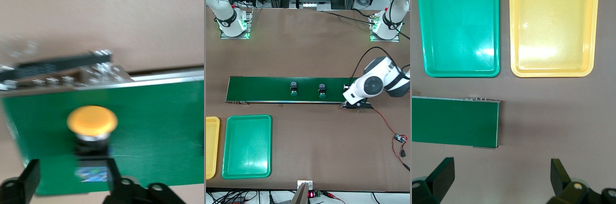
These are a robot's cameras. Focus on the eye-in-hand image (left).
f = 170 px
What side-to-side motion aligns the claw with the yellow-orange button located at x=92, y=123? 0.018 m right
